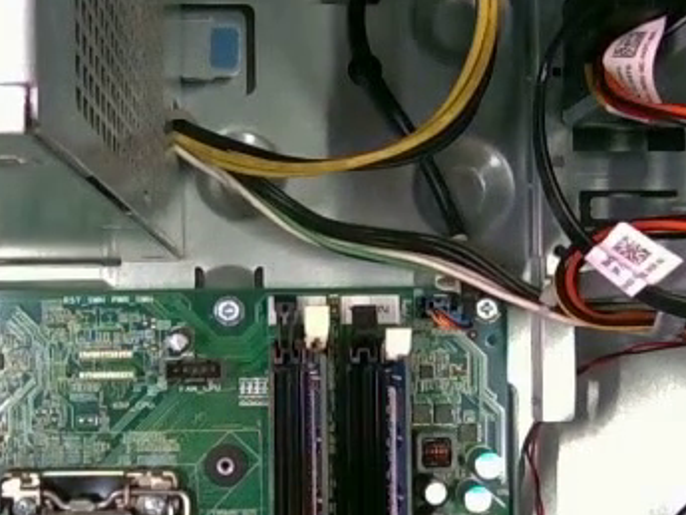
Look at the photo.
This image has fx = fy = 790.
Is it more than 0.09 meters from the camera to the point at <162, 434>?
Answer:
yes
Can you tell how far the point at <639, 12> is from the camera in m?
Answer:
0.175 meters
What's the z-distance of the point at <327, 452> from the camera in m?
Answer:
0.210 meters
please estimate depth for the point at <319, 219>
Measure in m.
Answer:
0.218 meters
Which one is farther, camera-wise: the point at <74, 183> or the point at <154, 333>?
Answer:
the point at <154, 333>
